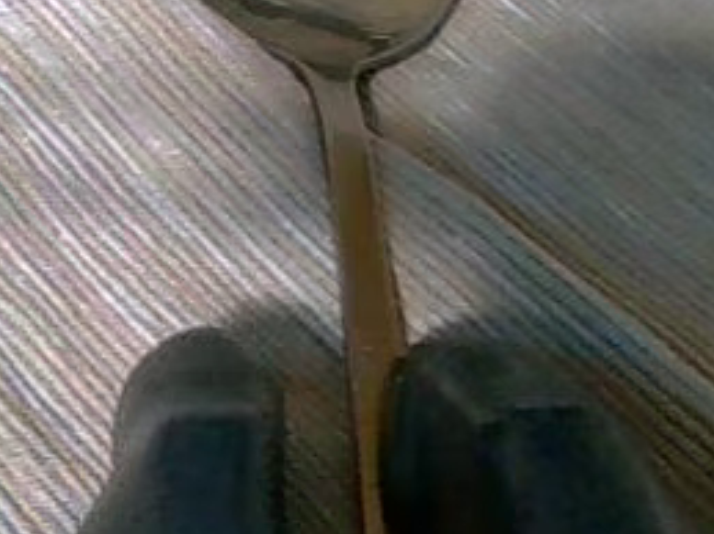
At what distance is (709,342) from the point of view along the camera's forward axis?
113mm

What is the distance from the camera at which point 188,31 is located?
0.124 metres

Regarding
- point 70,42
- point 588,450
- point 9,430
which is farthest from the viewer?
point 70,42

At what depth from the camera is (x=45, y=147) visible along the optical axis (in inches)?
4.46

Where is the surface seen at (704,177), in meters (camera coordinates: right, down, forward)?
(0.038, -0.010, 0.125)

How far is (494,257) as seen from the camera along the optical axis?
4.57 inches

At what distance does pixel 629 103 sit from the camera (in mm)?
129

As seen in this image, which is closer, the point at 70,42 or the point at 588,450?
the point at 588,450

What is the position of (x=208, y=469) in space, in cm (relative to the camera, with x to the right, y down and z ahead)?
(-1.0, 1.4, 7.5)

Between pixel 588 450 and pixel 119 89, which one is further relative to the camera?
pixel 119 89

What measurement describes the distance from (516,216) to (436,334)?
0.016m

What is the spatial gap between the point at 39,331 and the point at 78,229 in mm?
12

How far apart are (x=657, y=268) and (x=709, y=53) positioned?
3.3 centimetres

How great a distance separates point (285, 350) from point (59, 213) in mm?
27

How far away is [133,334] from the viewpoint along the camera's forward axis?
0.342ft

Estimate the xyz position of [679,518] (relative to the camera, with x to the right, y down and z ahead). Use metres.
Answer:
(0.020, 0.016, 0.071)

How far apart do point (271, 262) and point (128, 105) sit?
0.076 ft

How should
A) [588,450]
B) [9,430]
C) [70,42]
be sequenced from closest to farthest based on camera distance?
1. [588,450]
2. [9,430]
3. [70,42]

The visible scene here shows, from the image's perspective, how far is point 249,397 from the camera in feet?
0.285

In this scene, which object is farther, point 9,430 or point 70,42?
point 70,42

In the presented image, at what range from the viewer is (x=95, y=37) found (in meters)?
0.120

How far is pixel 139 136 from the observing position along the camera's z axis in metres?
0.115
